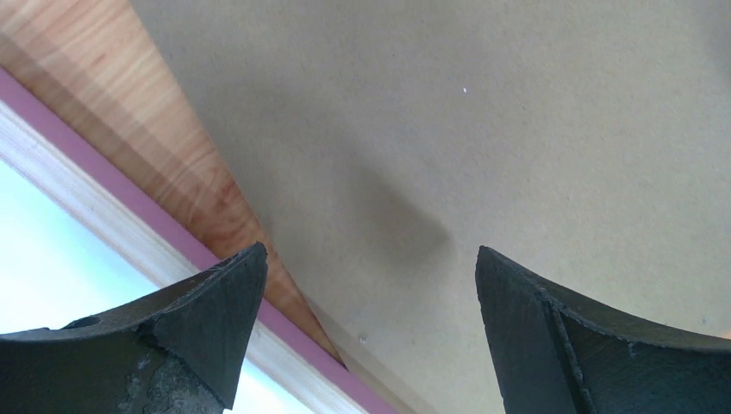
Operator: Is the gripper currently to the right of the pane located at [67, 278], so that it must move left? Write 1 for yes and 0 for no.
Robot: 1
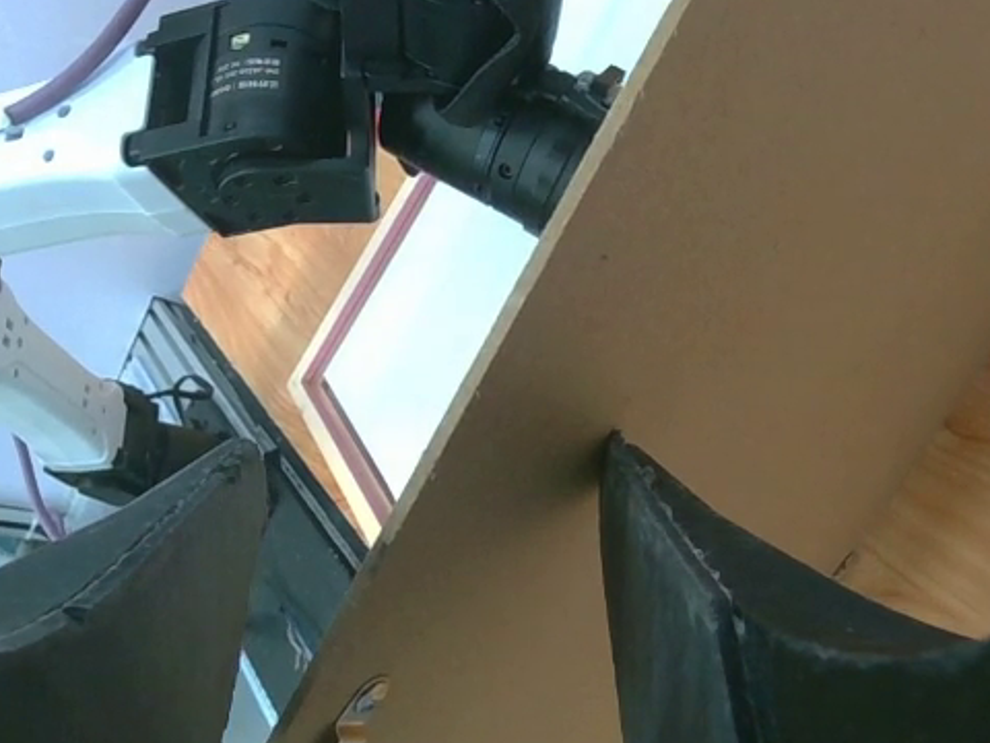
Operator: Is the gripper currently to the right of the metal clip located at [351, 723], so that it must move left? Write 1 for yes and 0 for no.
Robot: 1
